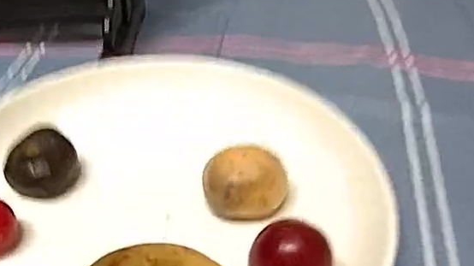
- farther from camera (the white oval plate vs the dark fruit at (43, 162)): The white oval plate.
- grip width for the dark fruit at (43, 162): 42 mm.
